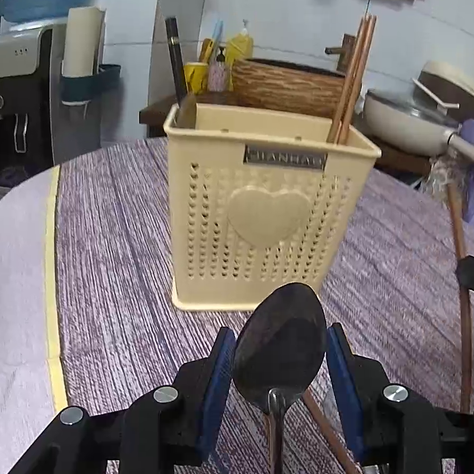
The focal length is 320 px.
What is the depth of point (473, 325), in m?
0.311
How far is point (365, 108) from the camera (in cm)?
81.2
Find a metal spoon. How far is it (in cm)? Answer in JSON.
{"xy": [279, 355], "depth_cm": 10.4}
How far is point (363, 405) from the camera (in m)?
0.074
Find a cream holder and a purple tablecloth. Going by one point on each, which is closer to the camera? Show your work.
Cream holder: pixel (269, 208), depth ≈ 21.4 cm
Purple tablecloth: pixel (121, 276), depth ≈ 27.8 cm
Comparison: 21.4 < 27.8
Closer: cream holder
